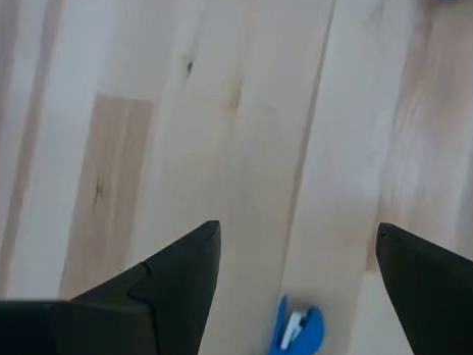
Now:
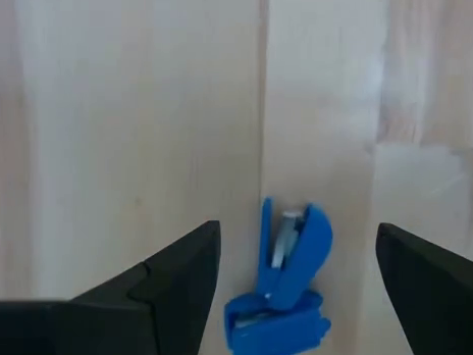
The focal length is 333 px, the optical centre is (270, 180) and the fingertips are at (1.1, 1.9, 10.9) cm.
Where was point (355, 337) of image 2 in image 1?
out of view
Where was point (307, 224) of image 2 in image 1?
[309, 322]
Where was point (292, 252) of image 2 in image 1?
[296, 339]
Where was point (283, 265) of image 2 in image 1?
[289, 348]
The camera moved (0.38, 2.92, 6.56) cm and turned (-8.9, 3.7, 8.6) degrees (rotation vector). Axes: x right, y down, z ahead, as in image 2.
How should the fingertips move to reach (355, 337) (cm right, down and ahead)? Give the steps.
Same point in image 1: out of view, so can't triangulate
Depth by eye ≈ 13.9 cm
Right of the camera = (x − centre x) × depth / focal length = (355 − 270) × 13.9 / 333 = 3.5 cm
Down from the camera = (y − centre y) × depth / focal length = (337 − 180) × 13.9 / 333 = 6.6 cm
Offset = (right, down, depth) − fingertips = (3.5, 6.6, 13.9) − (1.1, 1.9, 10.9) = (2.4, 4.7, 3.0) cm
Would closing now pinch that exact spot? no
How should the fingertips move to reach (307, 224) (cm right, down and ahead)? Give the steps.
Same point in image 1: (309, 322)
Lens distortion: small, but there's too little parallax to triangulate reliably
Depth by eye ≈ 12.0 cm
Right of the camera = (x − centre x) × depth / focal length = (307 − 270) × 12.0 / 333 = 1.3 cm
Down from the camera = (y − centre y) × depth / focal length = (224 − 180) × 12.0 / 333 = 1.6 cm
Offset = (right, down, depth) − fingertips = (1.3, 1.6, 12.0) − (1.1, 1.9, 10.9) = (0.2, -0.3, 1.1) cm
Would closing now pinch that exact spot? maybe
